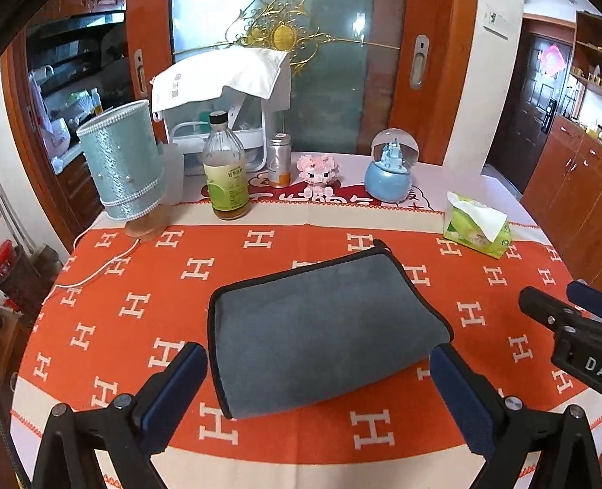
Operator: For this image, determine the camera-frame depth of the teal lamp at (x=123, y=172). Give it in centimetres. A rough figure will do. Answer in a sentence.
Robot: Relative to the camera, the teal lamp at (x=123, y=172) sits at a depth of 34 cm.
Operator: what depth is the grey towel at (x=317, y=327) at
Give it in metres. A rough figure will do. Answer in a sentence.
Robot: The z-distance from the camera to the grey towel at (x=317, y=327) is 0.32 m.
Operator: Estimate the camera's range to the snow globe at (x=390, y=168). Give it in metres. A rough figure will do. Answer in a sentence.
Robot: The camera sees the snow globe at (x=390, y=168) at a depth of 0.51 m.
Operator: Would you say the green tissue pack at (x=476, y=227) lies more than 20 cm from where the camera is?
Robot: yes
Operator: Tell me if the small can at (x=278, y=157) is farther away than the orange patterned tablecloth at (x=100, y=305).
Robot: yes
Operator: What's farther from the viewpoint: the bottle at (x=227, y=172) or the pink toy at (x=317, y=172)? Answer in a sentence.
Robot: Comparing how far the bottle at (x=227, y=172) and the pink toy at (x=317, y=172) are from the camera, the farther is the pink toy.
